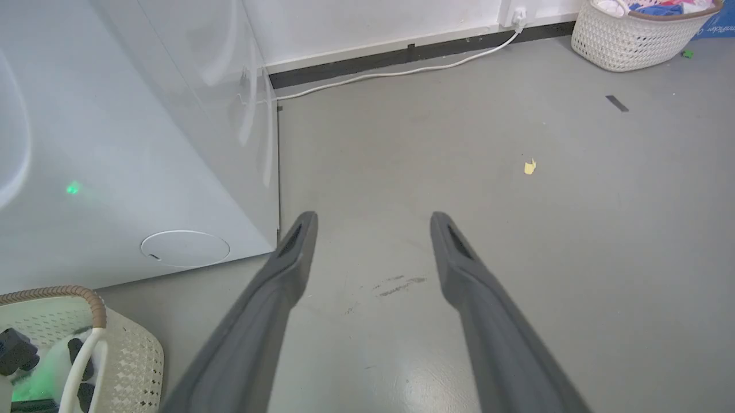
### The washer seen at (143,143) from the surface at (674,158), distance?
Roughly 34.2 inches

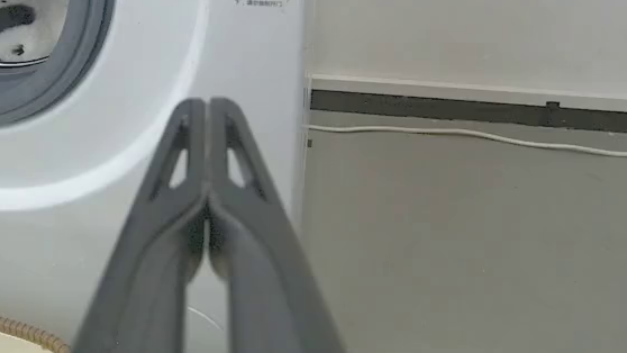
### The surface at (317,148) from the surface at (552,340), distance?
Roughly 16.0 inches

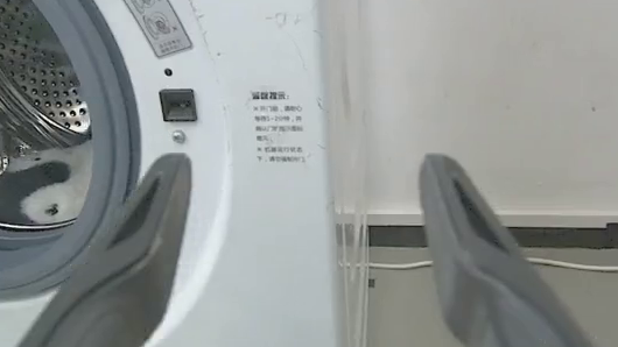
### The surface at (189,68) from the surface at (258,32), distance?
Roughly 2.4 inches

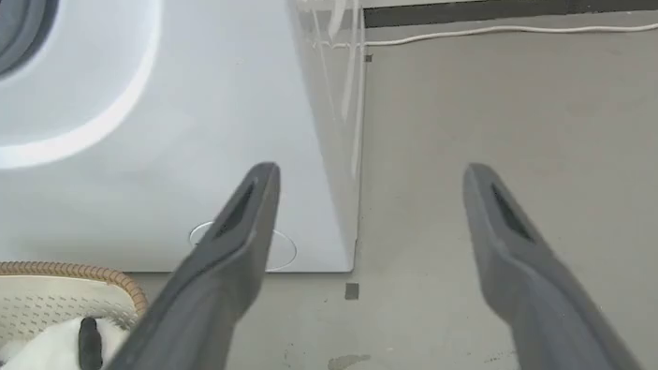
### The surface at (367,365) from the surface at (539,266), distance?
Roughly 17.9 inches

